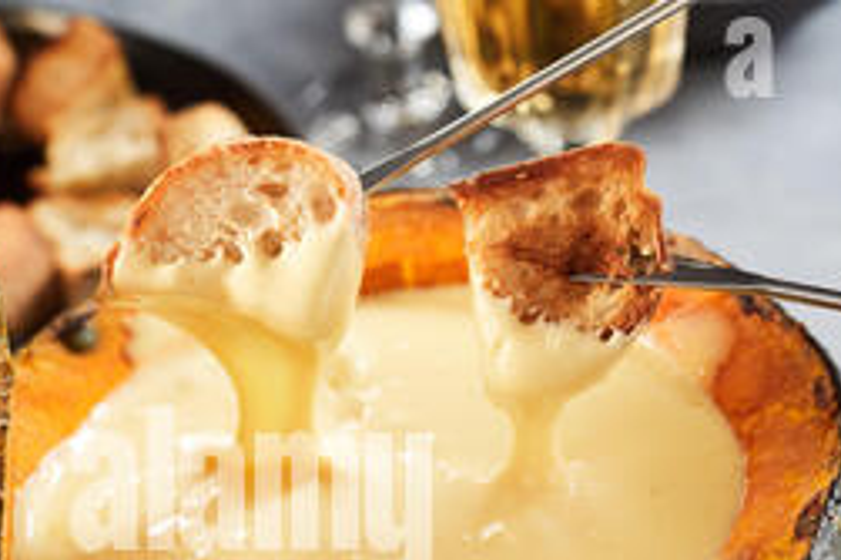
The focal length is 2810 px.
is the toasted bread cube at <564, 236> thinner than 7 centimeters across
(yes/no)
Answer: yes
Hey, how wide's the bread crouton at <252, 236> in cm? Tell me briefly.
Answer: It's about 5.3 centimeters across.
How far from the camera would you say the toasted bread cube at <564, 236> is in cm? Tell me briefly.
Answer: It's roughly 65.9 centimeters from the lens.
